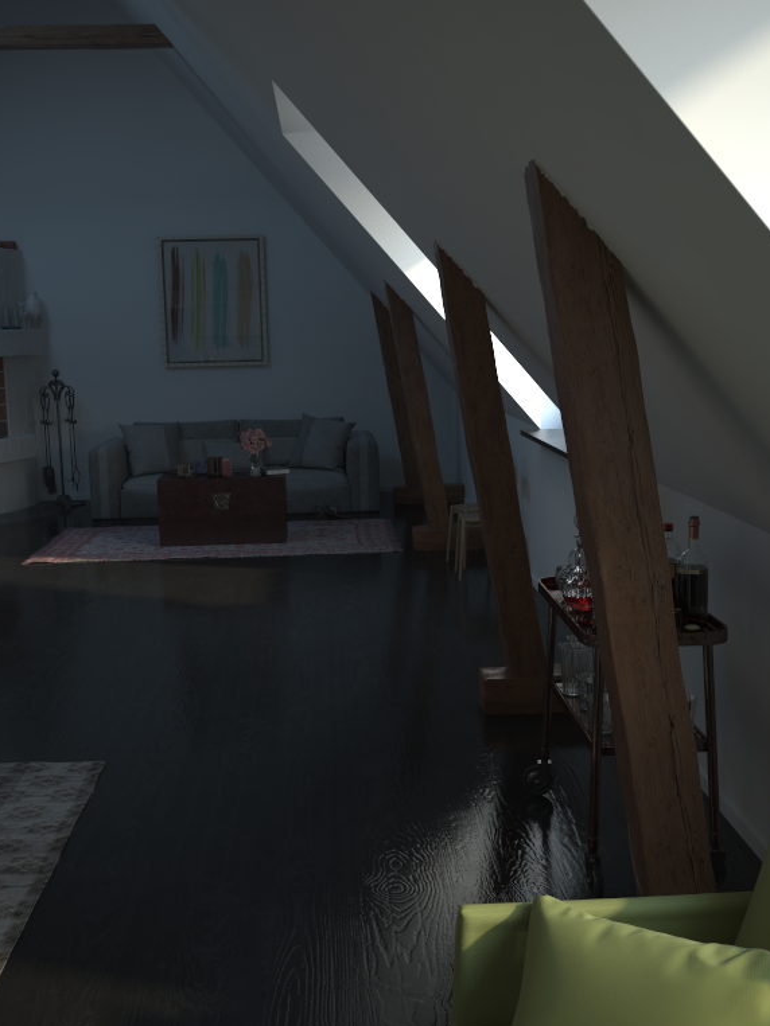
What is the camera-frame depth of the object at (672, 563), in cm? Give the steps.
Opposite edges: (668, 521), (678, 607)
Real size across the line of sight ~ 24.9 cm
Size in the image = sqrt((678 - 668)**2 + (607 - 521)**2) = 87 px
Focal length ~ 1190 px
Depth = focal length * real size / size in the image = 1190 * 24.9 / 87 = 340.6 cm
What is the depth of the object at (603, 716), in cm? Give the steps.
Opposite edges: (602, 687), (606, 735)
Real size across the line of sight ~ 13.5 cm
Size in the image = sqrt((606 - 602)**2 + (735 - 687)**2) = 48 px
Depth = focal length * real size / size in the image = 1190 * 13.5 / 48 = 334.7 cm
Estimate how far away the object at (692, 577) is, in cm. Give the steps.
Opposite edges: (692, 516), (692, 623)
Real size across the line of sight ~ 29.3 cm
Size in the image = 623 - 516 = 107 px
Depth = focal length * real size / size in the image = 1190 * 29.3 / 107 = 325.9 cm
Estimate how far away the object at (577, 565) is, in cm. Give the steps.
Opposite edges: (575, 519), (592, 611)
Real size across the line of sight ~ 27.2 cm
Size in the image = sqrt((592 - 575)**2 + (611 - 519)**2) = 94 px
Depth = focal length * real size / size in the image = 1190 * 27.2 / 94 = 344.3 cm
